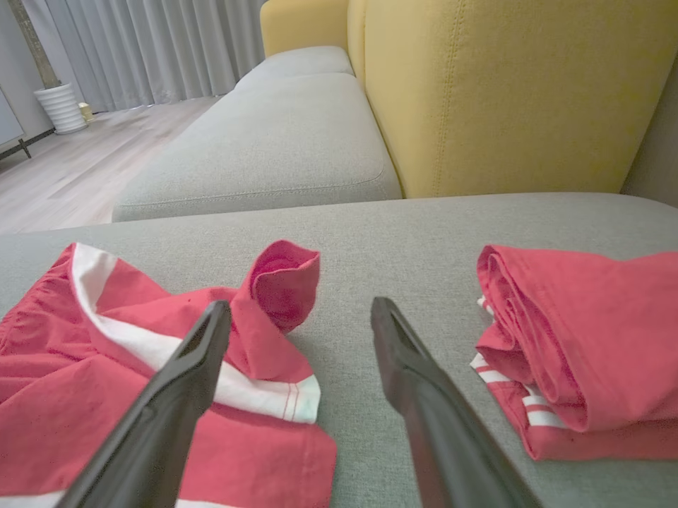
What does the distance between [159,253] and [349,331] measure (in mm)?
244

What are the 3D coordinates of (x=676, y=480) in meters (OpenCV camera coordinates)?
(0.171, 0.114, 0.177)

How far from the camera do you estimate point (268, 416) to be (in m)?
0.188

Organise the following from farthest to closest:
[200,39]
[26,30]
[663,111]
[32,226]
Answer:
[200,39]
[26,30]
[32,226]
[663,111]

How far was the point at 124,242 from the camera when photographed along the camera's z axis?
0.404m

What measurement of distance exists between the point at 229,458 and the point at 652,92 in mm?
646

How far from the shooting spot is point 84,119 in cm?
301.6

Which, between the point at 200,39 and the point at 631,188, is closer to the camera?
the point at 631,188

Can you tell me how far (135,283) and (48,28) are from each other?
4.262 metres

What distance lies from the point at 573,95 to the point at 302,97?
74.3 centimetres

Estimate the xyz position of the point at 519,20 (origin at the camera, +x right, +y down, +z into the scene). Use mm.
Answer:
(209, -272, 444)

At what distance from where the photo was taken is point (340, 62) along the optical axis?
1.803 m

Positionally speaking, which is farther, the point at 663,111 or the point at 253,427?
the point at 663,111

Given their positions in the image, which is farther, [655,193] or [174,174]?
[174,174]

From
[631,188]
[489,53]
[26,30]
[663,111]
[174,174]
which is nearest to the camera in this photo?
[489,53]

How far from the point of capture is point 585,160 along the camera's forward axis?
0.536 m

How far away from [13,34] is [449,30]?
12.491 ft

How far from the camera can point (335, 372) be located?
9.06 inches

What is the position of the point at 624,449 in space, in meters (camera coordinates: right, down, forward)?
(0.144, 0.099, 0.180)

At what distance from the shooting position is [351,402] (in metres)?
0.213

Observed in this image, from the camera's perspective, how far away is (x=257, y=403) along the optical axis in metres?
0.184

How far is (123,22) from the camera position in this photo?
10.395ft

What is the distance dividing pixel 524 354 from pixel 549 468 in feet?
0.195
